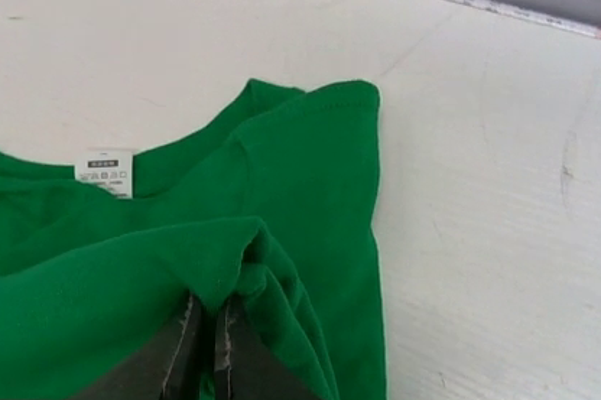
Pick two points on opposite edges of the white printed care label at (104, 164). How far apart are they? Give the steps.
Actual size ≈ 2.2 cm
Opposite edges: (103, 186), (105, 148)
Size in the image = sqrt((105 - 103)^2 + (186 - 148)^2) = 38 px
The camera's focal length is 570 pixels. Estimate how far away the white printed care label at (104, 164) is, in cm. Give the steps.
Depth = focal length * actual size / size in the image = 570 * 2.2 / 38 = 33.0 cm
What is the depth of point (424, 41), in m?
0.276
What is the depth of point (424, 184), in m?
0.260
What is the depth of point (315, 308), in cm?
24.0
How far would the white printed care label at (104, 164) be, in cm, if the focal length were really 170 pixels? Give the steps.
Depth = focal length * actual size / size in the image = 170 * 2.2 / 38 = 9.8 cm
